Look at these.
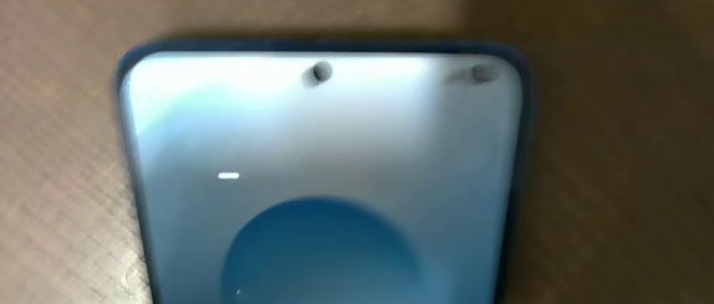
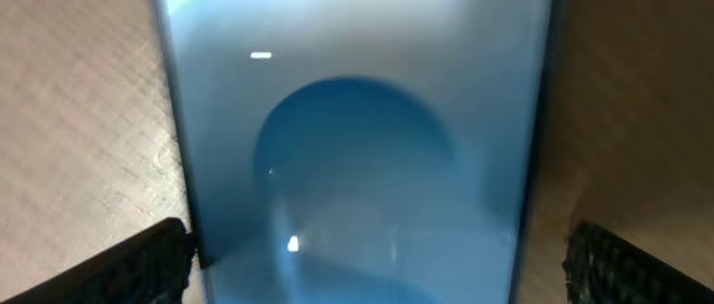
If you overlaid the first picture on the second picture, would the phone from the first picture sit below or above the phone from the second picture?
below
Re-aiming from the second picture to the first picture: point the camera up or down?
up
